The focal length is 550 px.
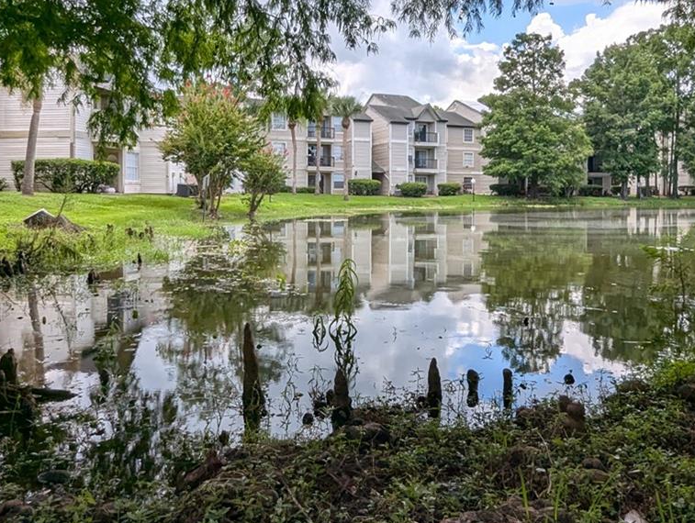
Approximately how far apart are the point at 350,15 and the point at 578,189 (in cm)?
4491

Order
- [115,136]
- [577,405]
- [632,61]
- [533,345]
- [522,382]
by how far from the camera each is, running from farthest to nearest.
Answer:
[632,61] > [115,136] > [533,345] > [522,382] > [577,405]

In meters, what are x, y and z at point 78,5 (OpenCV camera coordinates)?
(-2.88, -2.80, 5.93)

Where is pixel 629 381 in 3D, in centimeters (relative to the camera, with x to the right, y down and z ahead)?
(229, 93, 446)

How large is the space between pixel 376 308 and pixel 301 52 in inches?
138

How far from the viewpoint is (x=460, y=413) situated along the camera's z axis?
4.06 meters

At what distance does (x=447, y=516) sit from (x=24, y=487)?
228cm

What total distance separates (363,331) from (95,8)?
14.8 ft

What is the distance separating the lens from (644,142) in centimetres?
3671

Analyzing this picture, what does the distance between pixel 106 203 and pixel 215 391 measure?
18.3 meters

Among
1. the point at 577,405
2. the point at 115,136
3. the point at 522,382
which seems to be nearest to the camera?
the point at 577,405

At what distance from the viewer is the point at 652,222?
2119cm

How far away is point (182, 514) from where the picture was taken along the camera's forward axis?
9.11ft

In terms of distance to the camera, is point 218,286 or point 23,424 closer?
point 23,424

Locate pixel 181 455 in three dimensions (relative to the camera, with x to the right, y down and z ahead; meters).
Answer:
(-0.99, 1.15, 3.65)

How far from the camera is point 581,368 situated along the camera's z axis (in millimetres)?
5017

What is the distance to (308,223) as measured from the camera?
68.6 ft

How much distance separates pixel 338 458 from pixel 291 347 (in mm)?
2619

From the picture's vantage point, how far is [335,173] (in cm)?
4473

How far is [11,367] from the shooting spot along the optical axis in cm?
430

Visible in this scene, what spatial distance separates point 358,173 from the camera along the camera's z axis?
146ft

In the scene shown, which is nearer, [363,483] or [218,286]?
[363,483]
